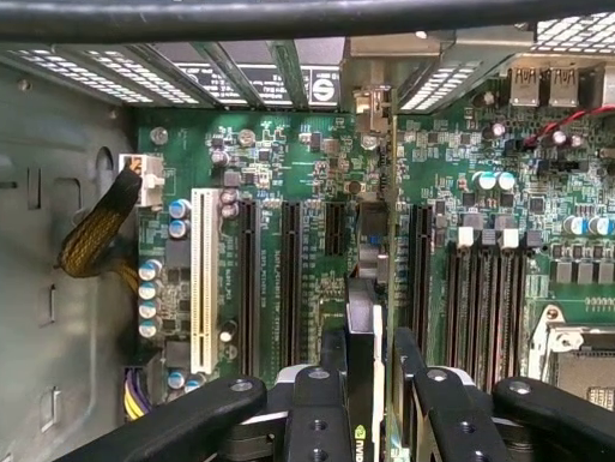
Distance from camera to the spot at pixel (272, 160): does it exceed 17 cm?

yes

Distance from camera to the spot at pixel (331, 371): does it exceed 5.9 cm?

yes

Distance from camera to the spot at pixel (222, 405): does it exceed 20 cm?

no

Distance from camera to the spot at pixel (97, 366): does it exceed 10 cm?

yes

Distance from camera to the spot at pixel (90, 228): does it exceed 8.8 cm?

yes

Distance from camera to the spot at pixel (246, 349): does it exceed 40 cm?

no

